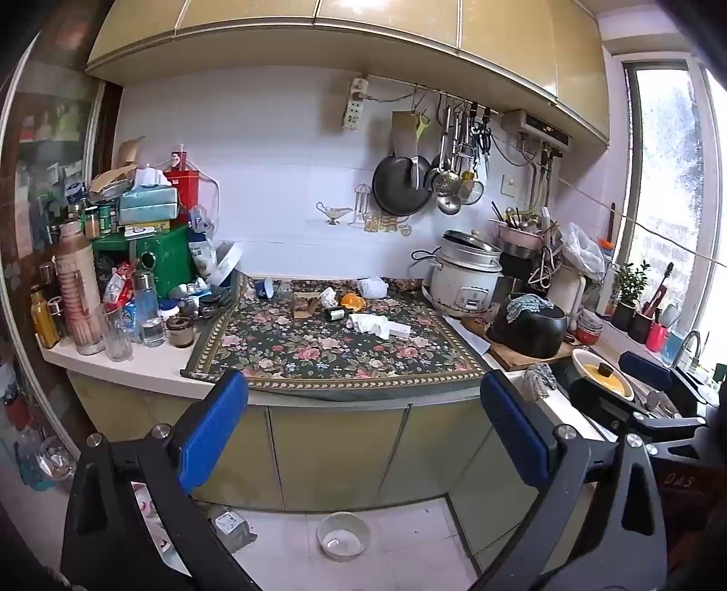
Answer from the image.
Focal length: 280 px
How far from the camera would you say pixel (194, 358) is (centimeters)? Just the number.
54.8

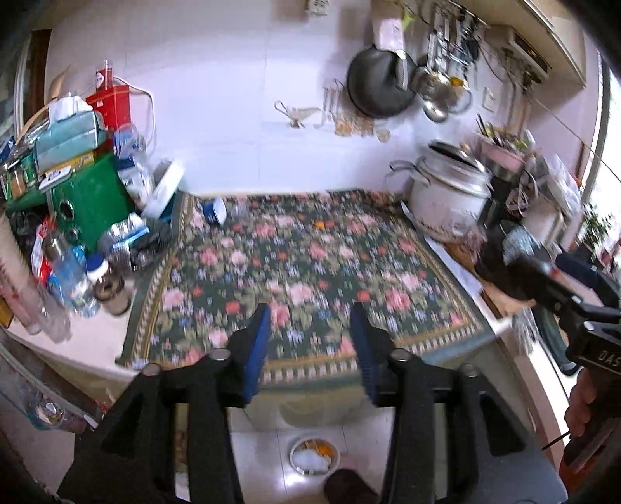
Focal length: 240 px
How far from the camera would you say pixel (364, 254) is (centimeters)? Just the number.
58.1

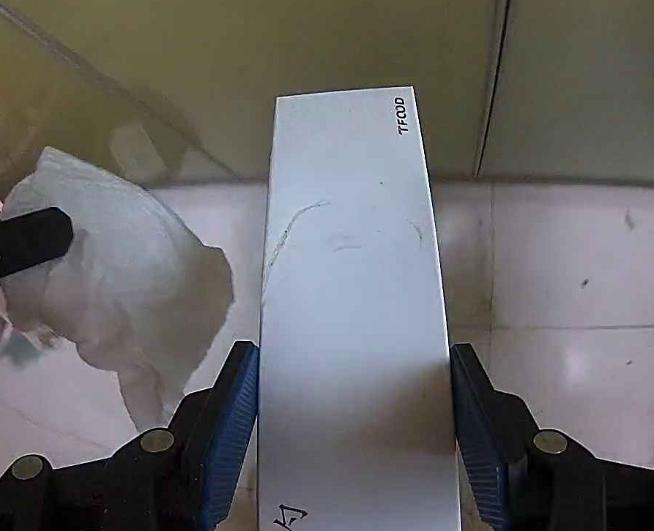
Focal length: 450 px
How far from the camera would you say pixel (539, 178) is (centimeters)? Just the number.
54.8

